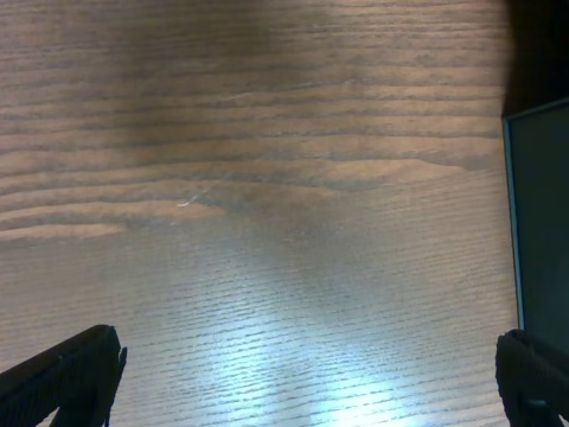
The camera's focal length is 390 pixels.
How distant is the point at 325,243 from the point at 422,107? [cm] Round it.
11 cm
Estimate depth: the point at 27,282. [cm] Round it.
23 cm
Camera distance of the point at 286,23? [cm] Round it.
24 cm
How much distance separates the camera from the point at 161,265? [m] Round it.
0.24 m
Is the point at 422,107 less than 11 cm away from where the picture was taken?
No
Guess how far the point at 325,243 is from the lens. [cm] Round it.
25 cm
